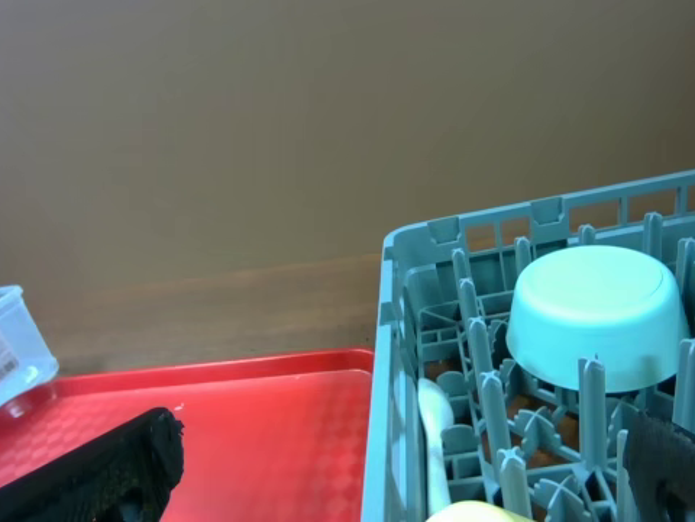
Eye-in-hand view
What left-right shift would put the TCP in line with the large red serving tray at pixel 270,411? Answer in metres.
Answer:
left 0.11 m
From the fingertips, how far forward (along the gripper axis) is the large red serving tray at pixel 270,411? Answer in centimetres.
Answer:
23 cm
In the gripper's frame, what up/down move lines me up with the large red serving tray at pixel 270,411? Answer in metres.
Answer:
down 0.21 m
